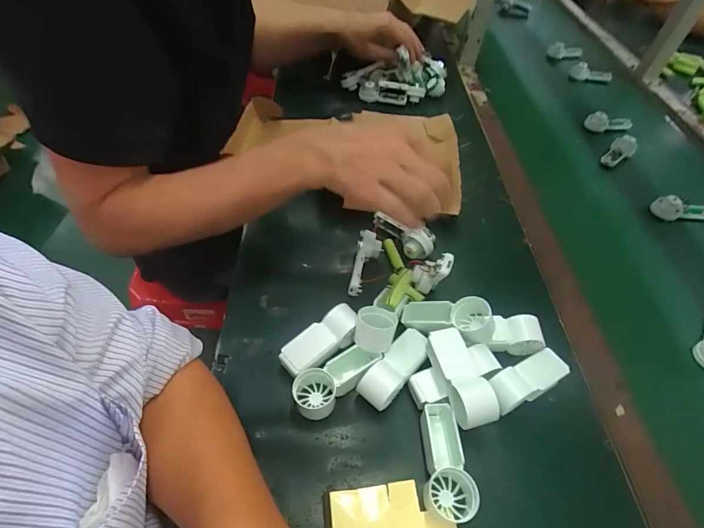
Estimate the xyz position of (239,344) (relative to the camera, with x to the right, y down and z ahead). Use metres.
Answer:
(-0.124, 0.089, 0.415)

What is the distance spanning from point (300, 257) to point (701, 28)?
1417 mm

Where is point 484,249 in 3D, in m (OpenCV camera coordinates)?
(0.191, -0.020, 0.547)

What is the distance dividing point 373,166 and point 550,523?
0.36 meters

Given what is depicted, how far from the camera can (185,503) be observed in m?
0.26

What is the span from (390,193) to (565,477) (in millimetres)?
310

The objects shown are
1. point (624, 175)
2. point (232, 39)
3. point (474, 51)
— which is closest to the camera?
point (232, 39)

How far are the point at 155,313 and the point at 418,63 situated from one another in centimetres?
71.8

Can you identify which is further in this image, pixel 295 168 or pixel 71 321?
pixel 295 168

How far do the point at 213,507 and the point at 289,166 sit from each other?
284 mm

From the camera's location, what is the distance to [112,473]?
24.1cm

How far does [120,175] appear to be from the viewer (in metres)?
0.36

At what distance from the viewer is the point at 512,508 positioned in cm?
33.9

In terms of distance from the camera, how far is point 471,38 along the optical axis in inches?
34.56

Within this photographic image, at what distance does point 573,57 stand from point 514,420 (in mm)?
1077

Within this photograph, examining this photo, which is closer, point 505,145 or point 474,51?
point 505,145

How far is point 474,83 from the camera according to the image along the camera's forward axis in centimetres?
85.7

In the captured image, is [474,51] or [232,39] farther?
[474,51]

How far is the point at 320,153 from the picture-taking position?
1.217ft

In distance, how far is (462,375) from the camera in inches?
13.46

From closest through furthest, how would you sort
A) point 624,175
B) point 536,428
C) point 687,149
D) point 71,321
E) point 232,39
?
point 71,321
point 536,428
point 232,39
point 624,175
point 687,149

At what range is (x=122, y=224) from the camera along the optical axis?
38.3cm

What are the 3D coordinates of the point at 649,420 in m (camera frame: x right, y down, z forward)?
(0.583, 0.307, 0.727)
